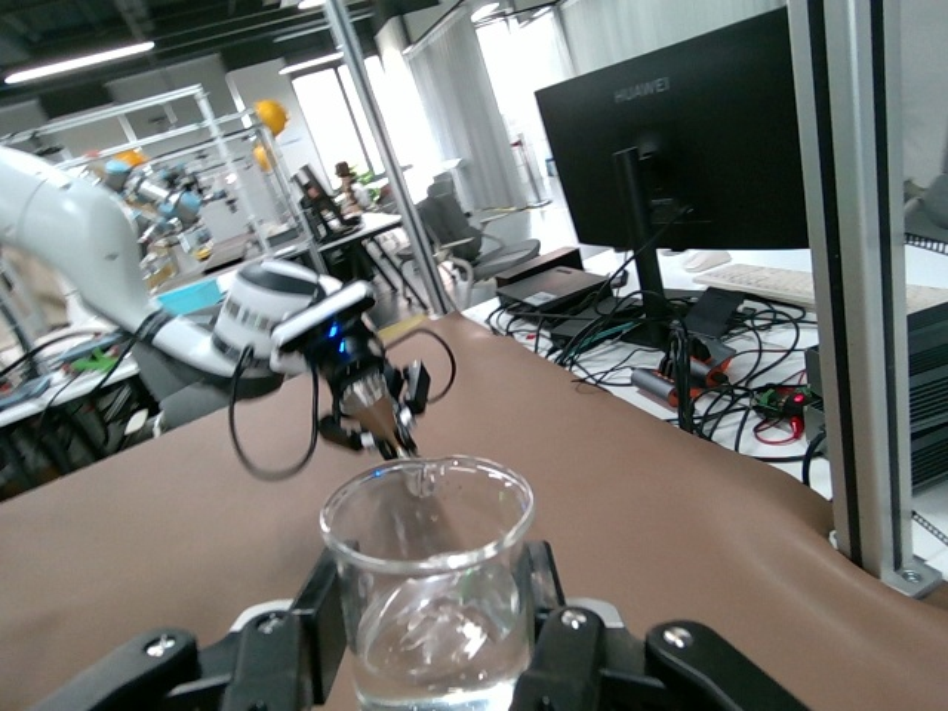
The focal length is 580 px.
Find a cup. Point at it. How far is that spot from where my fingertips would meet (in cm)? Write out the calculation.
Where the fingertips would meet: at (439, 566), depth ≈ 16.4 cm
Cup: at (422, 533), depth ≈ 16.7 cm
Forward = object depth − fingertip depth = 16.7 − 16.4 = 0.3 cm
Right of the fingertips ≈ -0.5 cm
Down from the fingertips ≈ -0.8 cm
Total distance = √(forward² + right² + down²) = √(0.3² + (-0.5)² + (-0.8)²) = 1.0 cm
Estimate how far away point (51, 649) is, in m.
0.717
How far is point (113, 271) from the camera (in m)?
0.634
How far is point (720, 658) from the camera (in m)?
0.100
